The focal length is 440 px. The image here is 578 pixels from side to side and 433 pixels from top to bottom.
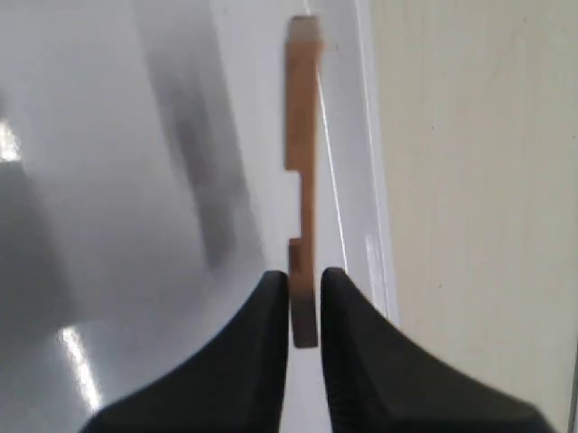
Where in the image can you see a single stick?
(304, 126)

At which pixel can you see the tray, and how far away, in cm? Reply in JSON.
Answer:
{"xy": [109, 199], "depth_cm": 11.2}

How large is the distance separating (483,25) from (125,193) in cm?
17.8

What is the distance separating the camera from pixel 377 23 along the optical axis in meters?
0.16

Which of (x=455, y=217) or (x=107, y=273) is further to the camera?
(x=455, y=217)

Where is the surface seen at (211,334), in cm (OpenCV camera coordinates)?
(-2.4, 4.3, 14.0)

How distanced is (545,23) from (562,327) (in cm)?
24.9

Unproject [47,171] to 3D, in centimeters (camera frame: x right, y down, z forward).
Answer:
(-5.5, -0.6, 10.2)

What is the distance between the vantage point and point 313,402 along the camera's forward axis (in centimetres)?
18.0

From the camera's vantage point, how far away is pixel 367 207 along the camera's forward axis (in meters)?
0.18

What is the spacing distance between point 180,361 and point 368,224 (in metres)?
0.09

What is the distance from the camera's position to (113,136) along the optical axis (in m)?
0.11

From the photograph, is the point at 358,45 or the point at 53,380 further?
the point at 358,45

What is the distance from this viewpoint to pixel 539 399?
36.3cm

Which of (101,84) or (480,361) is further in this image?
(480,361)

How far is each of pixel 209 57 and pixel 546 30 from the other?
0.704 ft

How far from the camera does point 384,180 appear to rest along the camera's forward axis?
0.594ft

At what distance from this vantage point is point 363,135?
167 mm

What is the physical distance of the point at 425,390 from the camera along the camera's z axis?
6.2cm
